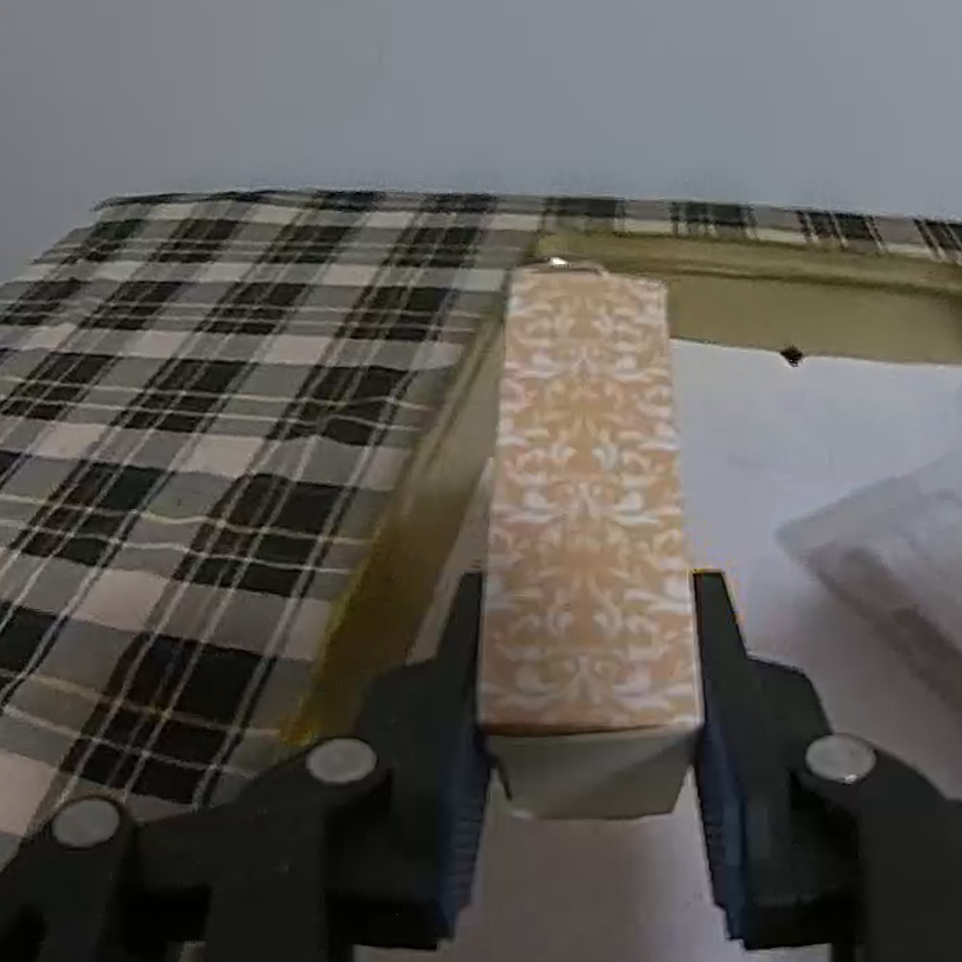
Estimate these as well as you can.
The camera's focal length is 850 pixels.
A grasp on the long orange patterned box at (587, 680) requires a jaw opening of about 24 mm.
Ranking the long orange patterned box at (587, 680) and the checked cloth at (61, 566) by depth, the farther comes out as the checked cloth.
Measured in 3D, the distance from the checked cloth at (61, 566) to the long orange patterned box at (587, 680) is 198 mm.
